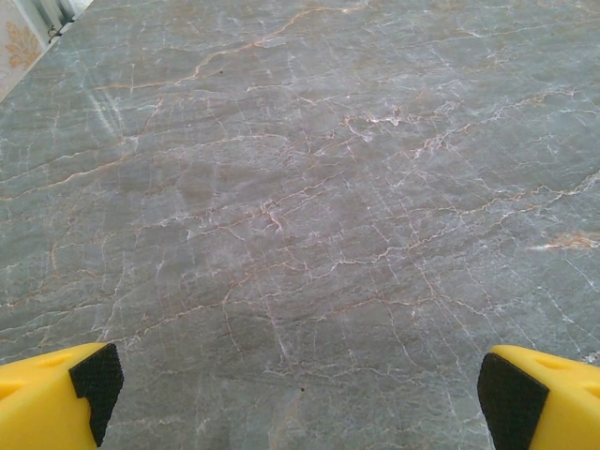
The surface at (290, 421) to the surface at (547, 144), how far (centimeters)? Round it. Around 22 cm.
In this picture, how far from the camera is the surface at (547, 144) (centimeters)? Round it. Around 22 cm.
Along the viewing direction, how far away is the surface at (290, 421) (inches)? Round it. Around 6 in.
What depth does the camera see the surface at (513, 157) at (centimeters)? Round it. Around 22 cm.
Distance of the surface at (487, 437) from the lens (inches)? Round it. Around 5 in.
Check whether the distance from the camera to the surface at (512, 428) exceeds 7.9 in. Nope.
